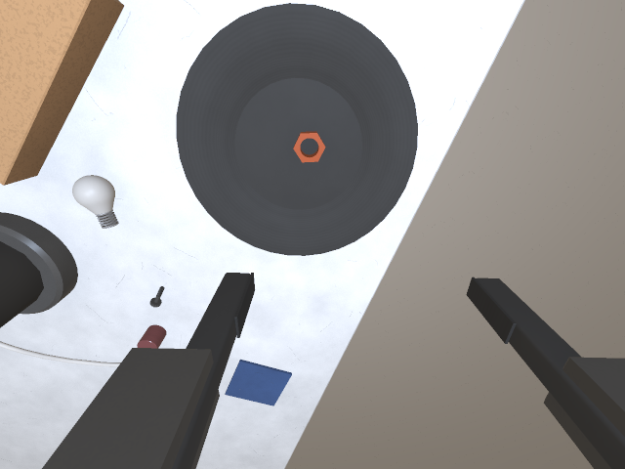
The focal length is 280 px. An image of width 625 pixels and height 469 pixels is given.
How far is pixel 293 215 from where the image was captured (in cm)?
22.1

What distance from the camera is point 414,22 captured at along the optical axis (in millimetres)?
172

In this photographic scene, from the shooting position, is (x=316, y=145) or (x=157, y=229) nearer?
(x=316, y=145)

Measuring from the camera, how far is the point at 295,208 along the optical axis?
220 millimetres

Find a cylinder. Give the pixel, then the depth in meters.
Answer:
(152, 337), 0.263 meters

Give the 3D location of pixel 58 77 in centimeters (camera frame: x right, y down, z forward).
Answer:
(-14.7, -9.0, 16.0)

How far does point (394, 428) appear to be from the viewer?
196.2 centimetres

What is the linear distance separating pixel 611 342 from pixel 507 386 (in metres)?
0.629

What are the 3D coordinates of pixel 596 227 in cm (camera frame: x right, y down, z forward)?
(131.5, -3.4, 128.4)

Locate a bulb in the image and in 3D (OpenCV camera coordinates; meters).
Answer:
[97,198], at (-0.151, -0.025, 0.195)

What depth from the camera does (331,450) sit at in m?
2.072

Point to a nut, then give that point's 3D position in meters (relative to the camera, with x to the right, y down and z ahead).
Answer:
(315, 153), at (0.002, -0.057, 0.195)

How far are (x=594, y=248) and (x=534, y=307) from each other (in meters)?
0.394

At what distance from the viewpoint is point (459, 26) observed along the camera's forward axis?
0.174 m

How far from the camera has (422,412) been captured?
6.196 ft

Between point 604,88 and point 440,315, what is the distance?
115.4 cm

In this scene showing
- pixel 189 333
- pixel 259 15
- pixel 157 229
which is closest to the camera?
pixel 259 15

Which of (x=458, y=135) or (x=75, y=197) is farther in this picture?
(x=458, y=135)

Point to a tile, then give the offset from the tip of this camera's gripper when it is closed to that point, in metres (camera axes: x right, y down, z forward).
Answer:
(258,382), offset (-0.083, 0.147, 0.195)

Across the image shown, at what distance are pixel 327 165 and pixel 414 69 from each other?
8.4cm

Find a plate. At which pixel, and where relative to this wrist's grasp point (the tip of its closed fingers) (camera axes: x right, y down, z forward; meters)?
(282, 99), offset (-0.041, -0.112, 0.067)

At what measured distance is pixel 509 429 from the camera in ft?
6.568

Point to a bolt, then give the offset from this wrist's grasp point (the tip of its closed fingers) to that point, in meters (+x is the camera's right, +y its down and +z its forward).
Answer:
(157,299), offset (-0.163, 0.038, 0.135)
